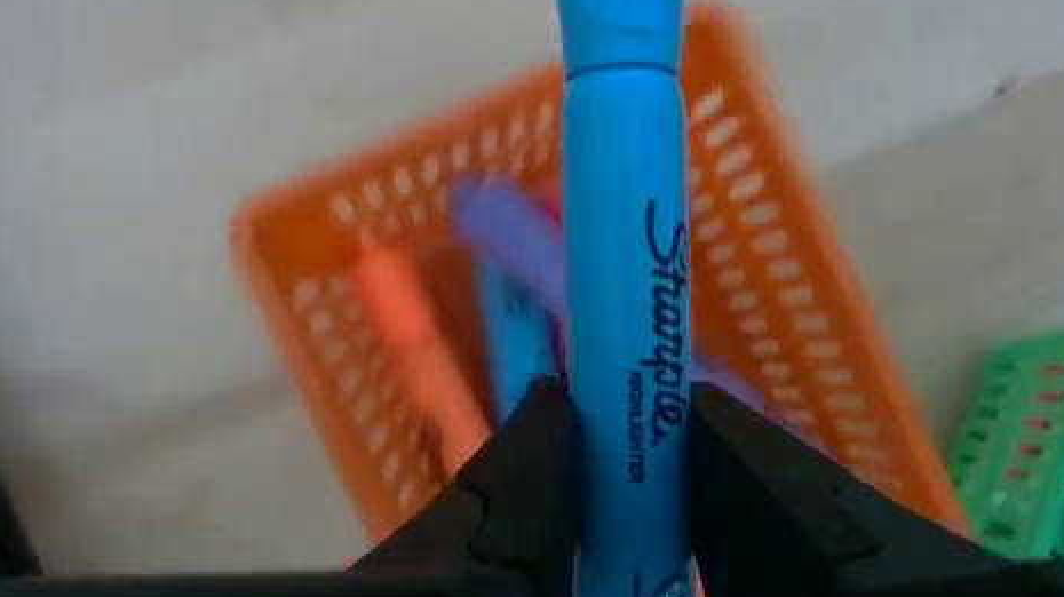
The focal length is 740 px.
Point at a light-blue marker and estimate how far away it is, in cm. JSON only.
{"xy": [628, 204], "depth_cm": 8.6}
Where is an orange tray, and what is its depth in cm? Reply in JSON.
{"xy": [348, 378], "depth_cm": 15.8}
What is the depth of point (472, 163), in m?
0.16
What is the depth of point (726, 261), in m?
0.19
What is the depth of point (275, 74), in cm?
19.7
